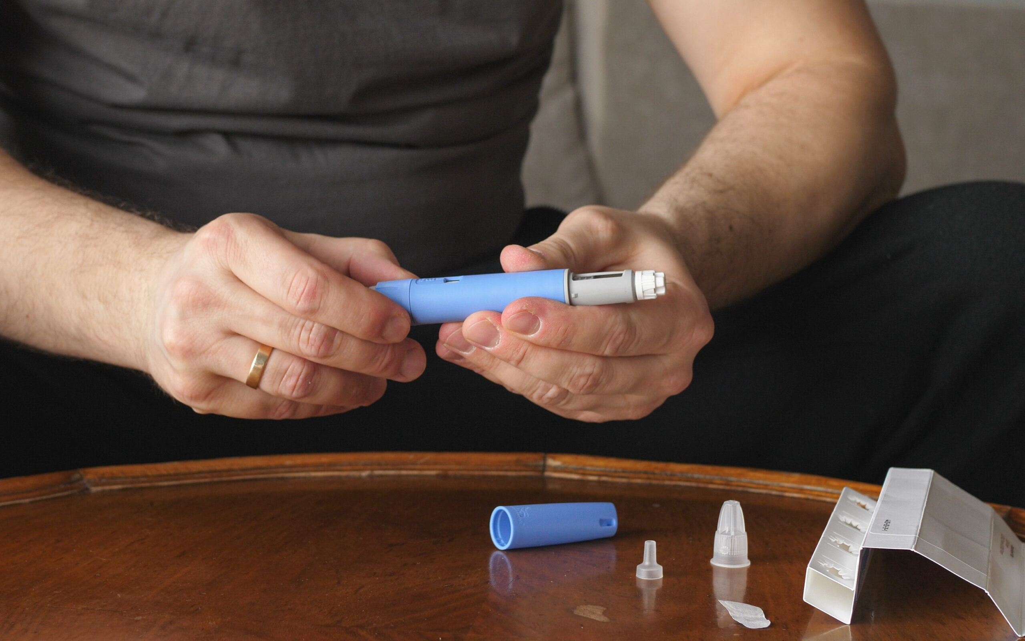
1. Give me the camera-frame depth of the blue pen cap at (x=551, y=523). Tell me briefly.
I'd say 56.0 cm.
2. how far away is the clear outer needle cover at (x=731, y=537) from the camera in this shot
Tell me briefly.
54.4 cm from the camera.
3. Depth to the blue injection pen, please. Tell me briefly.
56.8 cm.
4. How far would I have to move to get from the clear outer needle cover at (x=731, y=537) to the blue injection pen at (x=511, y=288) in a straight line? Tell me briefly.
Estimated: 15.5 cm.
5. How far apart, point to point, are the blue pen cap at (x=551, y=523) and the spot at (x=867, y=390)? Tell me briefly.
33.2 cm or so.
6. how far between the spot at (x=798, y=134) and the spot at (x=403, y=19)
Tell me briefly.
~29.1 cm
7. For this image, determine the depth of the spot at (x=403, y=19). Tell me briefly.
It's roughly 85.0 cm from the lens.
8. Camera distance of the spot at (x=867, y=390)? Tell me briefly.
That's 80.2 cm.
